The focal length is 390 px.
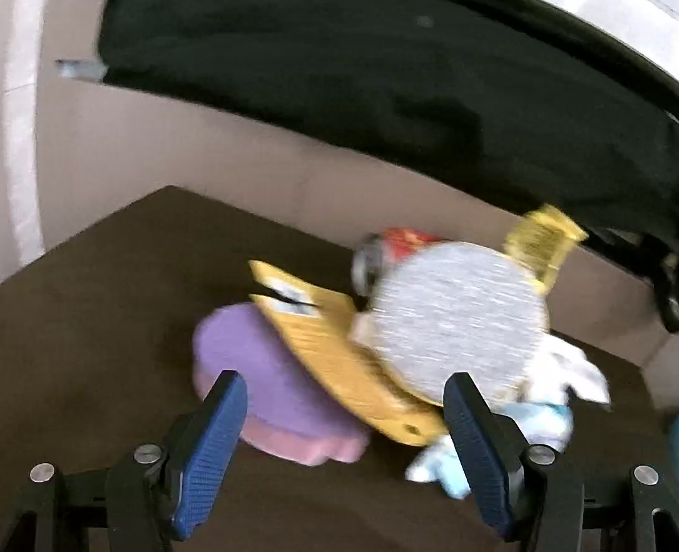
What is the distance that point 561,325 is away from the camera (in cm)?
35.3

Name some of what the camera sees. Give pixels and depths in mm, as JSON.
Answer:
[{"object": "black bag", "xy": [375, 60], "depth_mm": 279}, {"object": "yellow packet", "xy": [338, 354], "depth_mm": 220}, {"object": "dark brown table", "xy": [31, 354], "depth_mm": 178}, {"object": "round grey-white disc", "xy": [460, 329], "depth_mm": 213}]

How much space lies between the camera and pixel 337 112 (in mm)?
311

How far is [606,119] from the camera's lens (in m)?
0.249

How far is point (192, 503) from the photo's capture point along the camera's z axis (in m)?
0.067

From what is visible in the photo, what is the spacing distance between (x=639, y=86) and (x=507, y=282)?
0.233m

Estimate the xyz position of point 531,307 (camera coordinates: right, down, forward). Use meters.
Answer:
(0.117, 0.019, 0.213)

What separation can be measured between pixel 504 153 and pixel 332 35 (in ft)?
0.576

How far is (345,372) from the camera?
8.15 inches

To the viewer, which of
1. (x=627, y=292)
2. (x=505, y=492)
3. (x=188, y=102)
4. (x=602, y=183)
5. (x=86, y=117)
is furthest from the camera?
(x=86, y=117)

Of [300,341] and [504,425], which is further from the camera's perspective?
[300,341]

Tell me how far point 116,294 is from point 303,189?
0.677 ft

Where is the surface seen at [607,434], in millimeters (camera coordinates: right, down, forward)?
(224, 133, 245)

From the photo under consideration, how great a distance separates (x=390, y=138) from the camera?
31.2 cm

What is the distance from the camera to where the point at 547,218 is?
277mm

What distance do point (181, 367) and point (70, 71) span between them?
486 millimetres

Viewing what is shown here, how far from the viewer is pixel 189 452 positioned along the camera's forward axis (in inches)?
2.93

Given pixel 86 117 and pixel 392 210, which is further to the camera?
pixel 86 117
